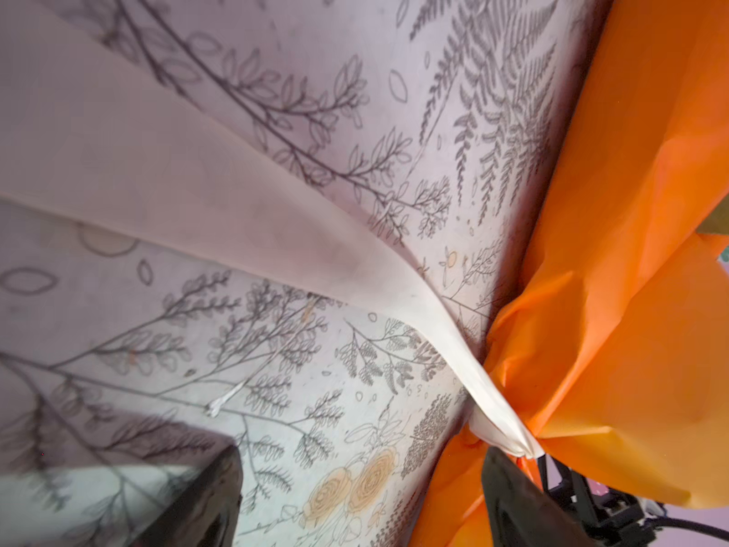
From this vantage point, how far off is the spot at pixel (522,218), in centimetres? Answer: about 21.1 cm
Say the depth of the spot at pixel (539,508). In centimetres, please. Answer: about 6.5 cm
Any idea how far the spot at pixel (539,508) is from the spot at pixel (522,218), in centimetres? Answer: about 18.2 cm
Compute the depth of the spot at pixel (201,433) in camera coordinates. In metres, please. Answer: about 0.082 m
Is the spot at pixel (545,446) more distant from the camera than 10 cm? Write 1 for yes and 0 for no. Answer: 1
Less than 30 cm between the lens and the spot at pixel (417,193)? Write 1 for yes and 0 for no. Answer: 1
